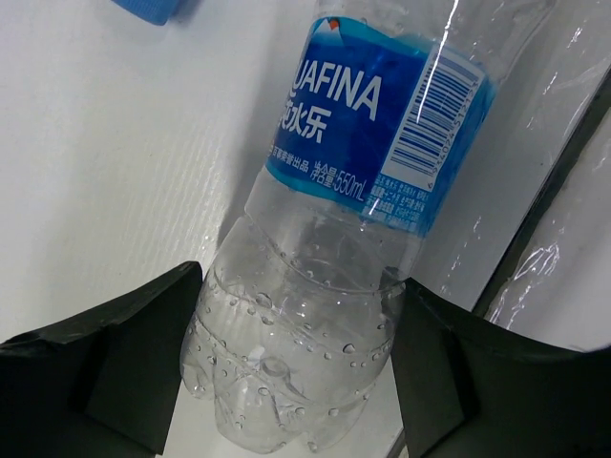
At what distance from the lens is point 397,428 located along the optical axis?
17.9 cm

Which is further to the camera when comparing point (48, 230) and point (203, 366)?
point (48, 230)

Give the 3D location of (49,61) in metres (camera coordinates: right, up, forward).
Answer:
(-0.107, 0.071, 0.154)

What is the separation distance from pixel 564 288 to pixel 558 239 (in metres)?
0.021

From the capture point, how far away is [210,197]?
161mm

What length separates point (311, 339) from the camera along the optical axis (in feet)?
0.337

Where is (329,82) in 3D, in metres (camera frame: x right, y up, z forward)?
(0.006, 0.037, 0.091)

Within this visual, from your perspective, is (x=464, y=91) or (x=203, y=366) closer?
(x=464, y=91)

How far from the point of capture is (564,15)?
0.131 metres

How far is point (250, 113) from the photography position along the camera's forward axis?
151 millimetres

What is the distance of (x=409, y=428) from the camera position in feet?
0.363

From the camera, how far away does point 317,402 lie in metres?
0.108

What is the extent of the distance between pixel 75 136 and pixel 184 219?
0.193 feet

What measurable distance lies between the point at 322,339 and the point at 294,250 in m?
0.026

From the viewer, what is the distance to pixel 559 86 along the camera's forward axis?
0.137m

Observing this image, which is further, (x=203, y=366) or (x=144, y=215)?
(x=144, y=215)

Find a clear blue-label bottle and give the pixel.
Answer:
(333, 238)
